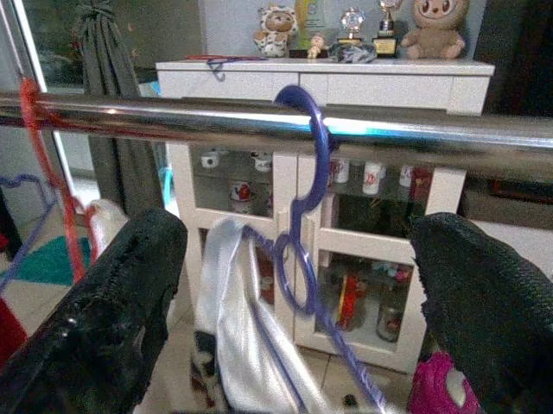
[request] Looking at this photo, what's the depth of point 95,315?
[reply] Somewhere near 6.1 centimeters.
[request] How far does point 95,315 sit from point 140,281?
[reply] Roughly 1.1 centimeters in a straight line.
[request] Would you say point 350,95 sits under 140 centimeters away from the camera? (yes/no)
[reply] yes
